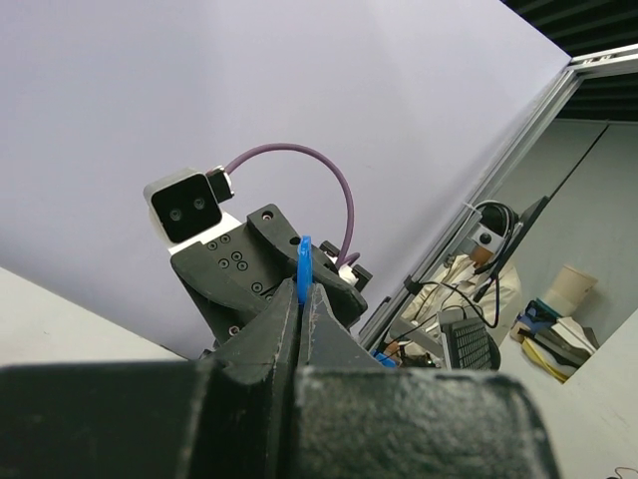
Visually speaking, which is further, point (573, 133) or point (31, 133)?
point (573, 133)

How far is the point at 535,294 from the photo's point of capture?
303.2 cm

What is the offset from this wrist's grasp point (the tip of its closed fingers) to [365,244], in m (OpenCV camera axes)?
(0.108, -0.015, 0.687)

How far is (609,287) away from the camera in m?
2.584

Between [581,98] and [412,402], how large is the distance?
178.43 inches

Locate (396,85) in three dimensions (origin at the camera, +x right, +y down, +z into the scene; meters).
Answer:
(0.152, -0.303, 0.747)

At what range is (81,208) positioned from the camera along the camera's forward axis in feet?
2.570

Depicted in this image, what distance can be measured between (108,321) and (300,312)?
0.823m

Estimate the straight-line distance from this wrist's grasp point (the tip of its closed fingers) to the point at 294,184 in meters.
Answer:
0.658

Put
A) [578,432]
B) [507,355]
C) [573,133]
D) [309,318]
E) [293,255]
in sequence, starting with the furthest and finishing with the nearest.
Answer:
[573,133], [507,355], [578,432], [293,255], [309,318]

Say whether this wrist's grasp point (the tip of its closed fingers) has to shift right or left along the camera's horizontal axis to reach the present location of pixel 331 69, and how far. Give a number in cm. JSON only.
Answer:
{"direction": "right", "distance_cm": 3.2}

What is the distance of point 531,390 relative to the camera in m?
2.406

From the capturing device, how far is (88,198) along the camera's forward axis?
30.66 inches

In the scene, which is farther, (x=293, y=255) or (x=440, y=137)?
(x=440, y=137)

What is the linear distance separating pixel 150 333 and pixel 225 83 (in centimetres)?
55.8

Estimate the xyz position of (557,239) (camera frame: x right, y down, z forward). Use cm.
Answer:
(197.2, -3.3, 318.0)

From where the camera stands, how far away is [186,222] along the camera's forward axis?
28.0 cm

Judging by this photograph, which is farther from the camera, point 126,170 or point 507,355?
point 507,355

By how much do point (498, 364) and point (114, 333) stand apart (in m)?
0.909

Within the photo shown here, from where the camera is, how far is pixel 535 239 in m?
3.378

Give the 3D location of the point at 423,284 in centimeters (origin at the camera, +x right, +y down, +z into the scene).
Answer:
(22.3, 8.6, 82.3)

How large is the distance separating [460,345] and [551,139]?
404.7 centimetres

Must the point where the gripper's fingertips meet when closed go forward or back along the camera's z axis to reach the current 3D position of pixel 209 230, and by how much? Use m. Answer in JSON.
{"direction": "forward", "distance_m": 0.141}

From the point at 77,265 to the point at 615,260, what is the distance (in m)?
3.149

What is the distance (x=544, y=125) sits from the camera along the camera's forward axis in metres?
0.751

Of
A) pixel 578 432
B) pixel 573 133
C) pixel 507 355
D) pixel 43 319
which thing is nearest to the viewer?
pixel 43 319

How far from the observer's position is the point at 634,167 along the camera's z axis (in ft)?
9.688
